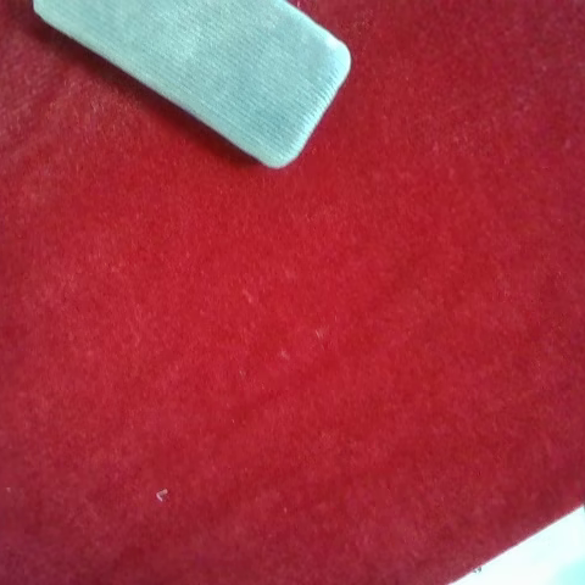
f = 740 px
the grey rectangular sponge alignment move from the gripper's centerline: Left by 0.2 inches; up by 1.6 inches.
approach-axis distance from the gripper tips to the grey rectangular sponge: 7.4 inches.
